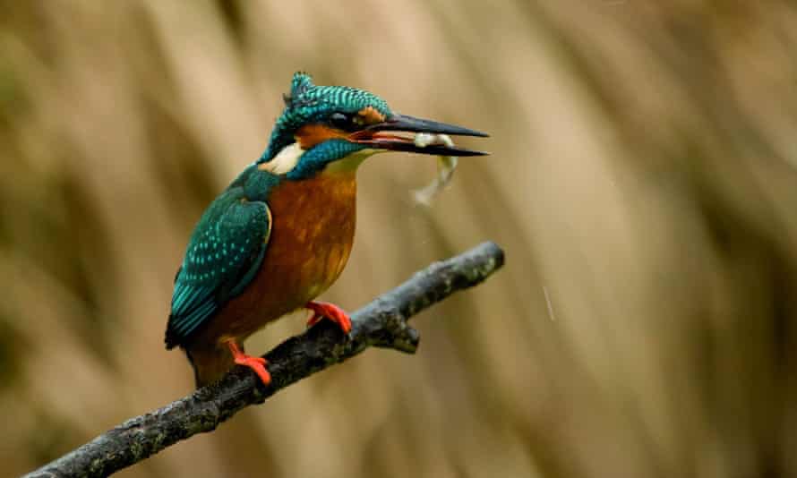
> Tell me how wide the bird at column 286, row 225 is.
5.1 cm
